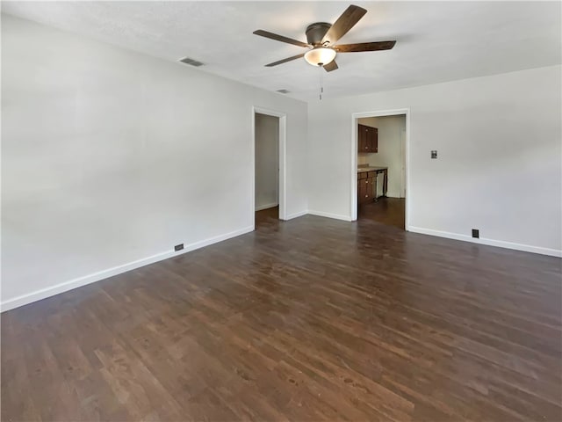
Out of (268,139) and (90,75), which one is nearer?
(90,75)

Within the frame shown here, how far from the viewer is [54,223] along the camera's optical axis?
2.84 metres

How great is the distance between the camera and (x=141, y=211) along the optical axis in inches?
139

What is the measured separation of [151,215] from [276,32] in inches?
98.4

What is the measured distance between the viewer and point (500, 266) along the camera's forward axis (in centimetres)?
351

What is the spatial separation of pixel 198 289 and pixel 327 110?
4496 millimetres

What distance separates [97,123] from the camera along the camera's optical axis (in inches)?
120

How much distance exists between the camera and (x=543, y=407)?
5.09 feet

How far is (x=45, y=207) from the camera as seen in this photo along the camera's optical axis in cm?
276

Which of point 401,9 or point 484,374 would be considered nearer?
point 484,374

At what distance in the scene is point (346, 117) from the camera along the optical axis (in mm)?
5688

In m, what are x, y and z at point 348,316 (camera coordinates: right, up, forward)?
(0.57, -0.89, 2.47)

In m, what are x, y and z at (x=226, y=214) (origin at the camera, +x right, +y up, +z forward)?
(-0.88, -0.06, 4.66)

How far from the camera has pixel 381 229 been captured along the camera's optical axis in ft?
17.1

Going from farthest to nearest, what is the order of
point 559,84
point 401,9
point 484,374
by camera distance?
1. point 559,84
2. point 401,9
3. point 484,374

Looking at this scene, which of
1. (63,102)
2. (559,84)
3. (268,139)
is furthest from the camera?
(268,139)

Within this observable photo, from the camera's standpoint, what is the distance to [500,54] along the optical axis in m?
3.31

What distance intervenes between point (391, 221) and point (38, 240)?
5.39 meters

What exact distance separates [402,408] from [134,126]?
3.57 m

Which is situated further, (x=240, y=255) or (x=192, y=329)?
(x=240, y=255)

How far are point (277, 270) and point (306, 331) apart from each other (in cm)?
125

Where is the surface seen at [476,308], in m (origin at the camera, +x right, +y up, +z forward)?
(1.73, -0.86, 2.58)

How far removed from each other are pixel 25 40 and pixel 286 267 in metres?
3.33
